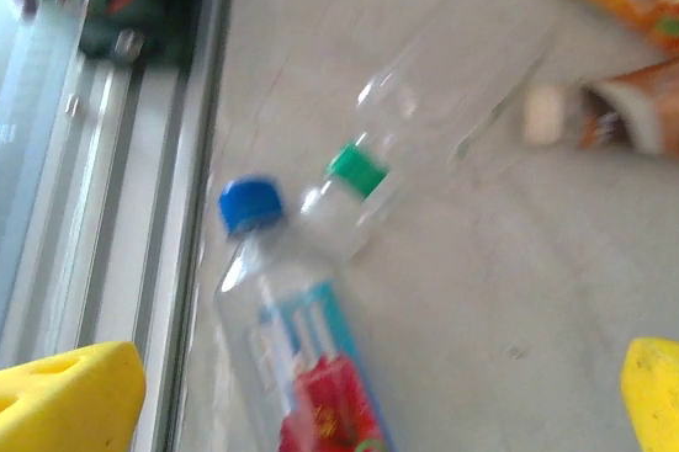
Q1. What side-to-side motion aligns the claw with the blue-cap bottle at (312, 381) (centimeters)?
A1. 2.6 left

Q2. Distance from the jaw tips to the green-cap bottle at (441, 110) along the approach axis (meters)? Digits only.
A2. 0.202

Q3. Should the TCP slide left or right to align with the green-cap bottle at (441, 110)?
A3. right

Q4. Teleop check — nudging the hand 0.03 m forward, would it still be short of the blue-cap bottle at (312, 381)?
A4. Yes

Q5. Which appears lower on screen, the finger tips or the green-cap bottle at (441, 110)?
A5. The finger tips

